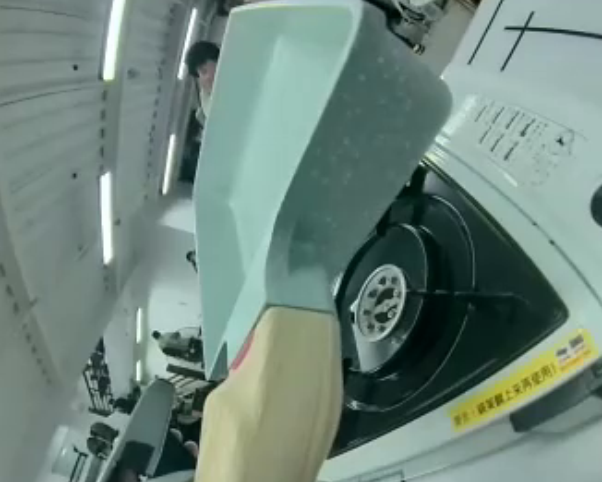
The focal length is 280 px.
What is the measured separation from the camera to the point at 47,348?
2.179 m

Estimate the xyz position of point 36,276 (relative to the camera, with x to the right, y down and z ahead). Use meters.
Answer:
(-2.838, 0.177, 2.198)

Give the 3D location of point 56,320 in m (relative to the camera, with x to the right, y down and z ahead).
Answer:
(-3.162, 0.841, 2.647)

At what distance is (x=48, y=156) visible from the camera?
2192 millimetres

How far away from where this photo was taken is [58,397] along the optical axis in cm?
241.4

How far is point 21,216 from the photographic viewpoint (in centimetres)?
189.6

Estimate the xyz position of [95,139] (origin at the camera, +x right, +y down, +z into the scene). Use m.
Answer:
(-2.508, -1.494, 3.064)

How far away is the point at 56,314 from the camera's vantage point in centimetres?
264.6

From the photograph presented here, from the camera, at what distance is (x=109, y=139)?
3339mm

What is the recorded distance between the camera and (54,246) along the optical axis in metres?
2.530

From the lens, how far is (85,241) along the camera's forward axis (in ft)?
10.903

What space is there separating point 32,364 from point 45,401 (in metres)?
0.744

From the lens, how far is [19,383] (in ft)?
5.943

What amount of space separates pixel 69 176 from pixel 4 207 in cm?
133.5
